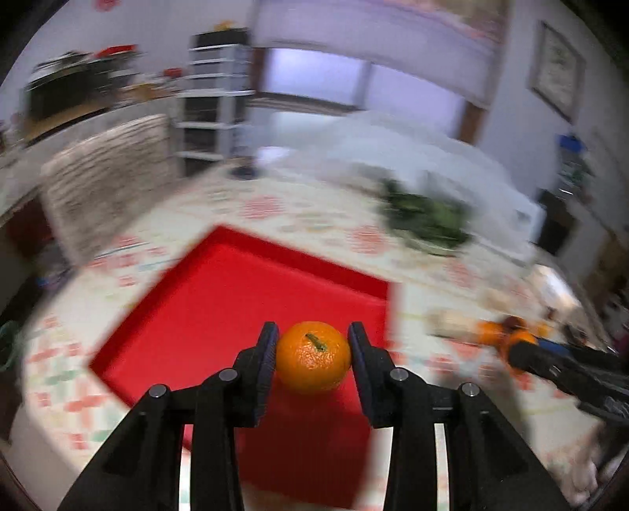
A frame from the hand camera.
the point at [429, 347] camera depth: 24.7 cm
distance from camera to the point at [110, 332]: 14.6 cm
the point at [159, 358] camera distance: 17.4 cm
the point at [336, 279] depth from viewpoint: 28.3 cm
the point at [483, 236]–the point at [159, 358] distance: 64.9 cm
